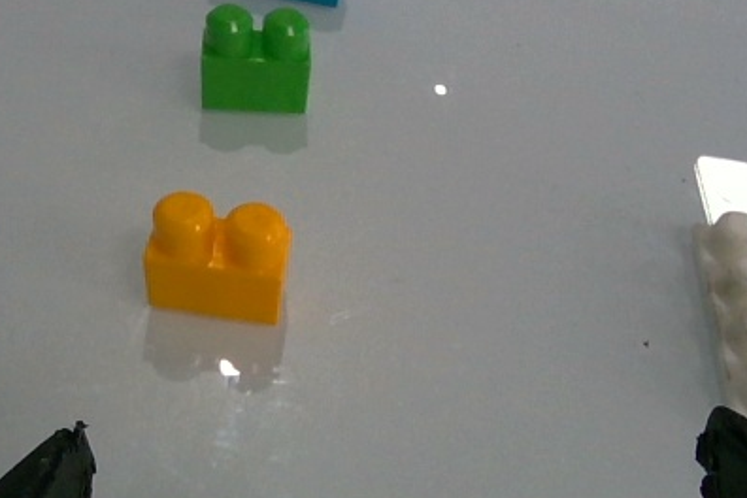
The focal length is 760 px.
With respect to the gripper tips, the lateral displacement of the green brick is 38 mm to the left.
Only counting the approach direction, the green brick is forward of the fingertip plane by 353 mm.
